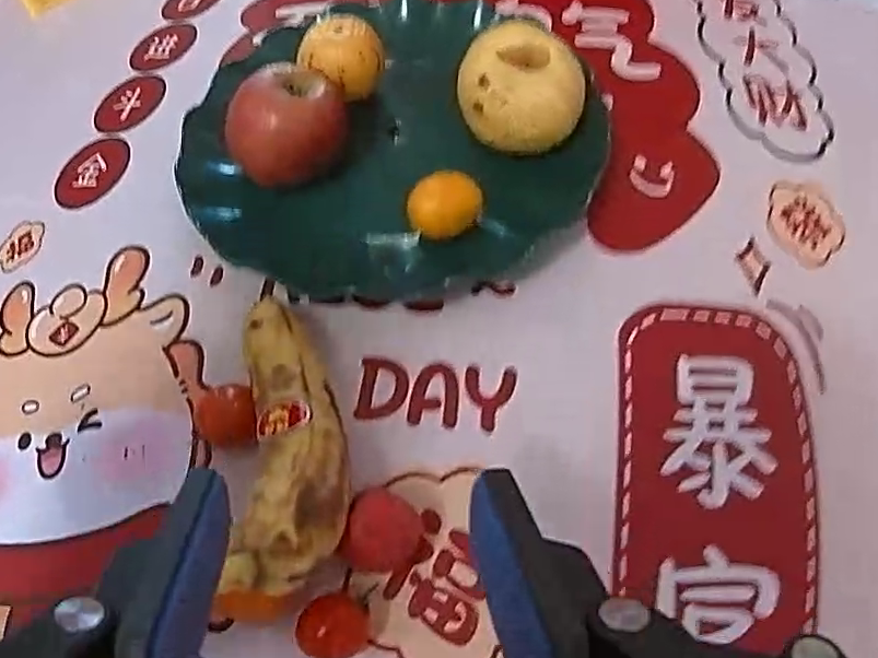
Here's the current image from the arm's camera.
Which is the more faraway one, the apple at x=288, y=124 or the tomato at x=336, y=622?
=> the apple
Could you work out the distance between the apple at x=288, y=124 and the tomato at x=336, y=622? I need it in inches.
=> That's roughly 9.1 inches.
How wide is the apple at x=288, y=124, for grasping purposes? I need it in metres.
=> Roughly 0.064 metres.
